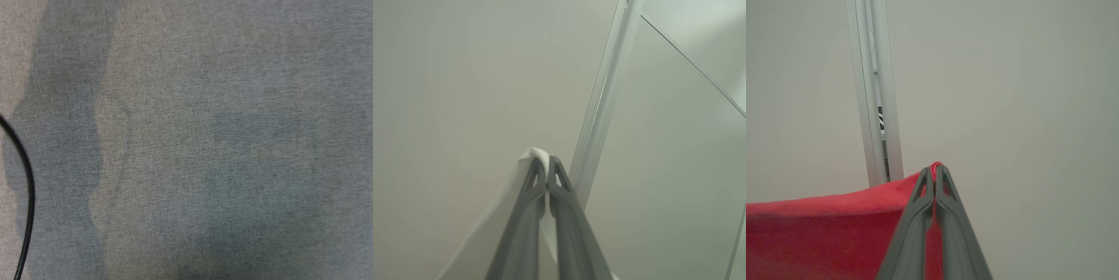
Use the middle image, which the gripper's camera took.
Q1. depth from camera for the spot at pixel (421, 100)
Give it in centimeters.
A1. roughly 27.2 centimeters

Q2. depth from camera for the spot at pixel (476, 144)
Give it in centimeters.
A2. roughly 31.0 centimeters

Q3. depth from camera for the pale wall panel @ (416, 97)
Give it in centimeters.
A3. roughly 27.0 centimeters

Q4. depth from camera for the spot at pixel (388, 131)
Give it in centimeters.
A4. roughly 24.5 centimeters

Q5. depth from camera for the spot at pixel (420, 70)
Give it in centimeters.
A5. roughly 28.0 centimeters

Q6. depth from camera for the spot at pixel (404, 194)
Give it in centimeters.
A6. roughly 25.7 centimeters

